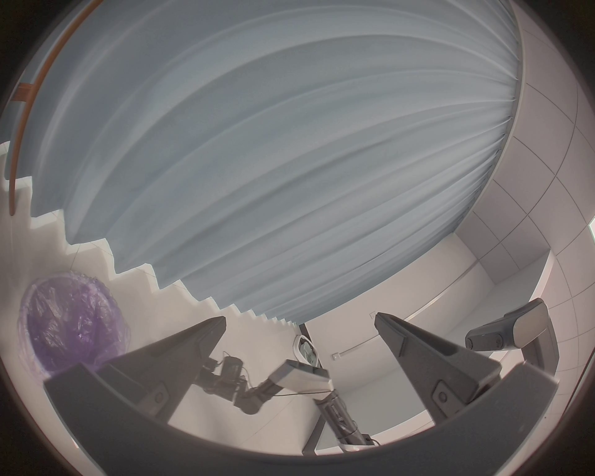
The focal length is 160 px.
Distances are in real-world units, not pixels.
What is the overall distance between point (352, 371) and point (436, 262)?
1.829 meters

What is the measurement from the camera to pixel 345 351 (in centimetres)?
170.7

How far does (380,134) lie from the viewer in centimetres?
45.9

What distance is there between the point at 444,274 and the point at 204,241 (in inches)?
105.24

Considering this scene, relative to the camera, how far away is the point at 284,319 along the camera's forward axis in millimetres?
1658

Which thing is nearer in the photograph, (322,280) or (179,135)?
(179,135)

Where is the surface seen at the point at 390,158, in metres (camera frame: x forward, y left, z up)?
(0.482, -0.328, 0.285)

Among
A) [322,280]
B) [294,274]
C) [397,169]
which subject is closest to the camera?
[397,169]

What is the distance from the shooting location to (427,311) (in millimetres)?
1590

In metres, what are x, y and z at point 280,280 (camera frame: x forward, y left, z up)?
(0.839, 0.093, -0.225)

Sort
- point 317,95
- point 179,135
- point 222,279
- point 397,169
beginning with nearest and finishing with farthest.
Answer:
point 179,135
point 317,95
point 397,169
point 222,279

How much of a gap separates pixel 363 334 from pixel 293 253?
1768 mm

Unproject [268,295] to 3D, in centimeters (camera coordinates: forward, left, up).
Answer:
(94.5, 18.0, -34.8)

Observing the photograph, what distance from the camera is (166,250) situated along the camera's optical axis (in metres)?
0.496

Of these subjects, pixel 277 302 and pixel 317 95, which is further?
pixel 277 302

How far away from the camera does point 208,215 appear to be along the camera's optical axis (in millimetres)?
472

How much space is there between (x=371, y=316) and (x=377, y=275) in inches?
27.08

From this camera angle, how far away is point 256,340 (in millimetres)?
1008

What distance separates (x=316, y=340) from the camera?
1872 millimetres

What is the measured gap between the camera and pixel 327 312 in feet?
6.568

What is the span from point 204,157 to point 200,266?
0.368 metres

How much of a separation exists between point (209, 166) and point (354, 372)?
7.790 ft

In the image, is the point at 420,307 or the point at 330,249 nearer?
the point at 330,249
